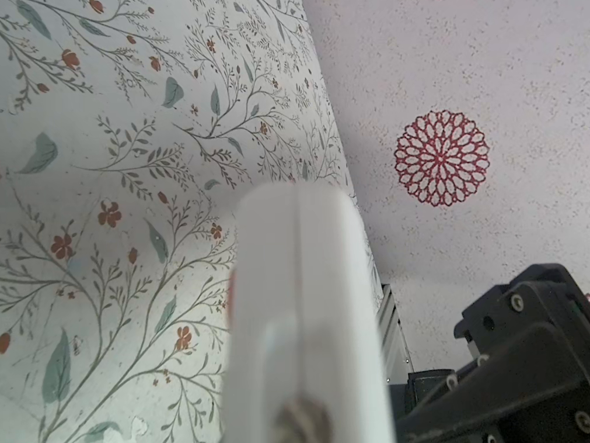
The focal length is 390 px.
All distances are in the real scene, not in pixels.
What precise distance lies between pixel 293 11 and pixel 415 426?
0.65 m

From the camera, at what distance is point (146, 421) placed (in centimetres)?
25.0

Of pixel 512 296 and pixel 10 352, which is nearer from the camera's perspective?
pixel 512 296

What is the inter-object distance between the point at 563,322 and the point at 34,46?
0.29m

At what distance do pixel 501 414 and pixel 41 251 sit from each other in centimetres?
21.8

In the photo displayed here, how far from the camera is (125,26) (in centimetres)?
29.1

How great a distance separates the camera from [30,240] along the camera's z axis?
0.678 feet

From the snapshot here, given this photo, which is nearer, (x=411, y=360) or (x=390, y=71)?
(x=390, y=71)

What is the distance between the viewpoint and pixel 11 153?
20.5cm

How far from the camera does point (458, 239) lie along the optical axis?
0.75 m

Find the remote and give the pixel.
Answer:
[314, 317]

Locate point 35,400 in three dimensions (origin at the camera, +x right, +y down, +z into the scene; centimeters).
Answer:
(-12.1, 7.7, 19.8)

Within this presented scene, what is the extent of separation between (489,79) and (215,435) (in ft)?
2.18

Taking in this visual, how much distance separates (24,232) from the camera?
8.07 inches

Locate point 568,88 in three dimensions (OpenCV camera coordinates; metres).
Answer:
(0.459, -0.210, 0.622)

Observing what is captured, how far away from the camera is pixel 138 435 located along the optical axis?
0.24 metres

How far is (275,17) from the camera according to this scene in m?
0.56

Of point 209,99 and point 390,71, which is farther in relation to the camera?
point 390,71
